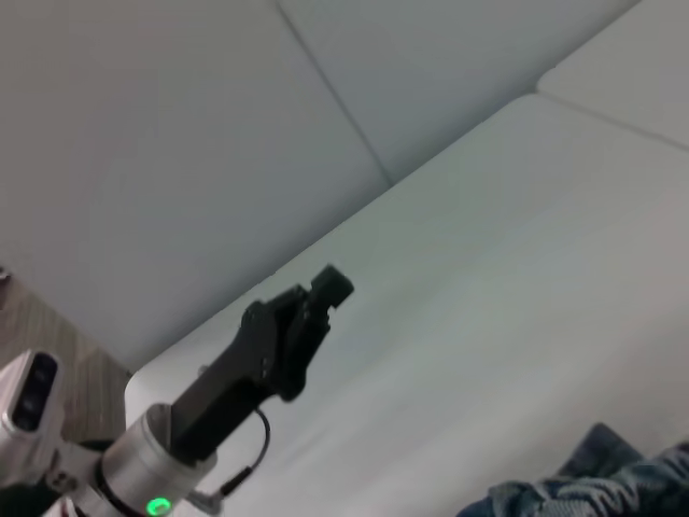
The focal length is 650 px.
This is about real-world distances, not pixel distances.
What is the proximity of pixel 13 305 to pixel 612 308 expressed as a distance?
10.041ft

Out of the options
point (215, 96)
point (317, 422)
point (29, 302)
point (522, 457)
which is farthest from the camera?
point (29, 302)

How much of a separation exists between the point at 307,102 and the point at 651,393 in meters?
0.454

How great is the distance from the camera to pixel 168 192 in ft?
2.300

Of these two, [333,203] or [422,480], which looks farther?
[333,203]

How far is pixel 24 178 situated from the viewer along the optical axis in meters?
0.646

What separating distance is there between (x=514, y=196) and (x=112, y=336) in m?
0.477

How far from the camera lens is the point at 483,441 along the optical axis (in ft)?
1.481

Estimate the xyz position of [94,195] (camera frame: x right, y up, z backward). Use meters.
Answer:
(-0.266, 0.066, -0.677)

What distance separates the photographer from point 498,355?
19.59 inches

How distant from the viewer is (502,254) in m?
0.578

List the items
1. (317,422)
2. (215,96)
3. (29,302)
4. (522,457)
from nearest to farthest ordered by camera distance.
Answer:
1. (522,457)
2. (317,422)
3. (215,96)
4. (29,302)

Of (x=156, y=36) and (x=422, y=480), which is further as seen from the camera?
(x=156, y=36)

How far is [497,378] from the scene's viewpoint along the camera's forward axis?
1.584 feet

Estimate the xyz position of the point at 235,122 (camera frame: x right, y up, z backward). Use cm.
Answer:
(-12.3, 14.5, -69.0)

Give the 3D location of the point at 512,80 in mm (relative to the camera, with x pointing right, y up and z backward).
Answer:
(190, 212, -775)

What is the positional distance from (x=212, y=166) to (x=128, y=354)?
0.254 m

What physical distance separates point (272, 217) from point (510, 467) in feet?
1.394

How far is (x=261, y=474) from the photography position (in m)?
0.538

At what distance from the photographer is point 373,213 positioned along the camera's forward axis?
737 mm

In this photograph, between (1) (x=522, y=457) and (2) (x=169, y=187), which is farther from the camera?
(2) (x=169, y=187)

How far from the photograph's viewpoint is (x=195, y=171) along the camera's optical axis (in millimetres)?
701

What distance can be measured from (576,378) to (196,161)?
444mm
